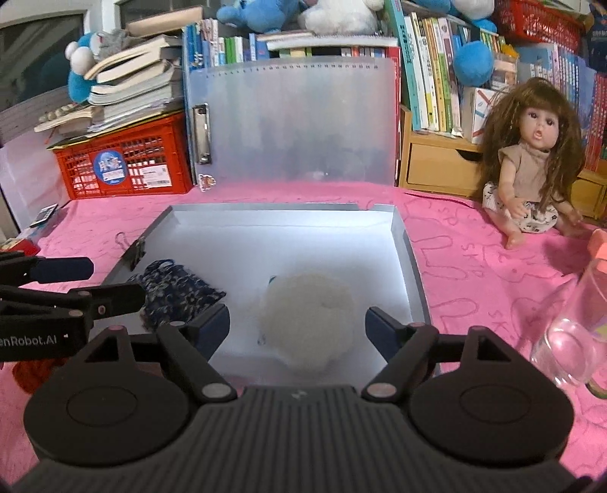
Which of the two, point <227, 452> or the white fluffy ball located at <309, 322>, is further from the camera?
The white fluffy ball located at <309, 322>.
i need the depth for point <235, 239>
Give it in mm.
Roughly 335 mm.
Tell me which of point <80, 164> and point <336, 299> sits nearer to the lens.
Point <336, 299>.
